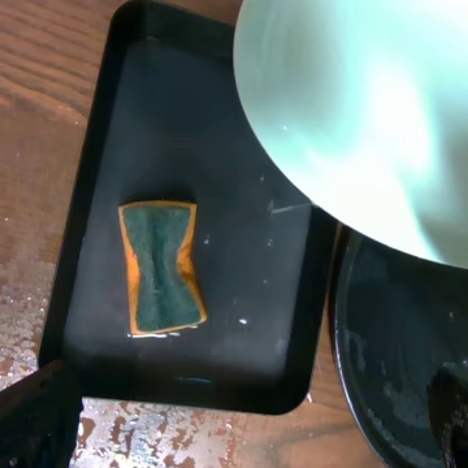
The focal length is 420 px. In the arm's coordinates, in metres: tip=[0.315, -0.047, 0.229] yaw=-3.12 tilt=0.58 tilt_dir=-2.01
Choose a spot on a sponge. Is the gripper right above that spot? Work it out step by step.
Sponge: pixel (167, 310)
Where the gripper would land: (169, 298)
Gap right in the image ≈ 0.000 m
Gap up in the image ≈ -0.008 m
Image right, in the arm's axes = (cos(yaw), sin(yaw)) = (cos(-3.12), sin(-3.12)) = (-1.000, -0.022)
Image up, in the arm's axes = (-sin(yaw), cos(yaw)) = (0.022, -1.000)
Move = gap right · image right + gap up · image up = 0.000 · (-1.000, -0.022) + (-0.008) · (0.022, -1.000) = (0.000, 0.008) m
Goal = tip + move = (0.315, -0.047) + (0.000, 0.008) = (0.315, -0.039) m
Distance to move = √(0.000² + 0.008²) = 0.008 m
Lined up (within 0.02 m)? 0.008 < 0.02, so yes
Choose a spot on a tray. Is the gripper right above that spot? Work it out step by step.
Tray: pixel (172, 148)
Where the gripper would land: (169, 298)
Gap right in the image ≈ 0.002 m
Gap up in the image ≈ 0.113 m
Image right, in the arm's axes = (cos(yaw), sin(yaw)) = (cos(-3.12), sin(-3.12)) = (-1.000, -0.022)
Image up, in the arm's axes = (-sin(yaw), cos(yaw)) = (0.022, -1.000)
Move = gap right · image right + gap up · image up = 0.002 · (-1.000, -0.022) + 0.113 · (0.022, -1.000) = (0.000, -0.113) m
Goal = tip + move = (0.315, -0.047) + (0.000, -0.113) = (0.315, -0.160) m
Distance to move = √(0.000² + (-0.113)²) = 0.113 m
Lined up (within 0.02 m)? 0.113 ≥ 0.02, so no
